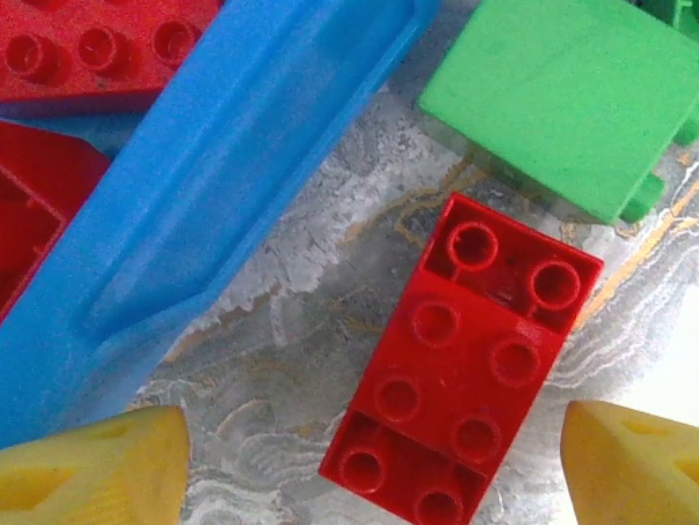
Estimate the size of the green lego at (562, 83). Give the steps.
True size ≈ 3.8 cm
Edge pixels: (468, 24), (665, 149)
Size in pixels = √((665 − 468)² + (149 − 24)²) = 233 px
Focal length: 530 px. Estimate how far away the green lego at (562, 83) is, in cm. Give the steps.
Depth = focal length × true size ÷ size in pixels = 530 × 3.8 ÷ 233 = 8.6 cm
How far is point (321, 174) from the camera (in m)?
0.125
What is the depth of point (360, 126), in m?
0.123
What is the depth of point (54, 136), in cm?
11.5
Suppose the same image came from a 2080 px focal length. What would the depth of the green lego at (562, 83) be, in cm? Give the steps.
Depth = focal length × true size ÷ size in pixels = 2080 × 3.8 ÷ 233 = 33.9 cm
